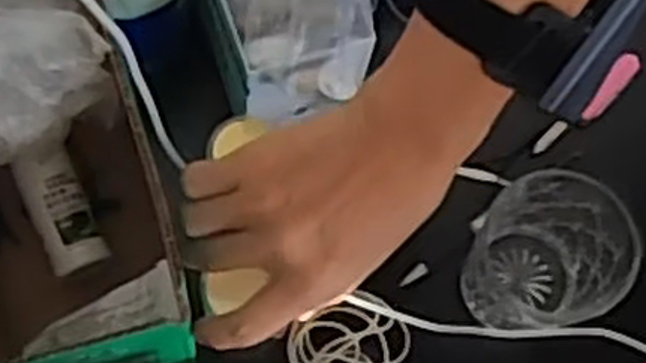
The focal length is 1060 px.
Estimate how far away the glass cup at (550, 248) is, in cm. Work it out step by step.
Opposite edges: (468, 249), (643, 248)
Physical size ≈ 10.1 cm
Apparent size = √((643 − 468)² + (249 − 248)²) = 175 px
Depth = focal length × physical size / apparent size = 1060 × 10.1 / 175 = 61.2 cm
